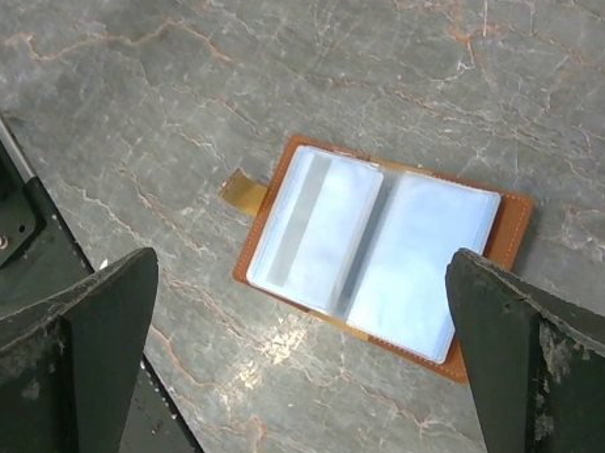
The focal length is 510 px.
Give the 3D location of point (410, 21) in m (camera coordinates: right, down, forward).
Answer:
(0.072, -0.136, 0.333)

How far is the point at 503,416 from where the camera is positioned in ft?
0.363

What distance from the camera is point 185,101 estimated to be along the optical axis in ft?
1.277

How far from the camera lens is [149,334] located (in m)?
0.356

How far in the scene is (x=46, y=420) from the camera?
8.8 centimetres

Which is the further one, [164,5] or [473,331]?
[164,5]

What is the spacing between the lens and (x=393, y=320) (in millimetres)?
281

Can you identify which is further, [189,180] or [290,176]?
[189,180]

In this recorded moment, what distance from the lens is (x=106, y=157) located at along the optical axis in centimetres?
40.6

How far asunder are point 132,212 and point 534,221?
0.275 metres

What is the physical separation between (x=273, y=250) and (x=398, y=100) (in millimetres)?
125

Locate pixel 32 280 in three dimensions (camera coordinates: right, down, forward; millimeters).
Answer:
(-211, 42, 401)

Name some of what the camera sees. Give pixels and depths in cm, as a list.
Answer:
- card holder [427, 263]: 28.0 cm
- table [283, 16]: 37.2 cm

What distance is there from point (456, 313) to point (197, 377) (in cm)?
23.5

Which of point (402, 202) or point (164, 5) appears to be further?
point (164, 5)

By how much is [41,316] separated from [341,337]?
227 millimetres

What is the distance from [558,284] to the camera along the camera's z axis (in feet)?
0.884

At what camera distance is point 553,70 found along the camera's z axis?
0.959ft
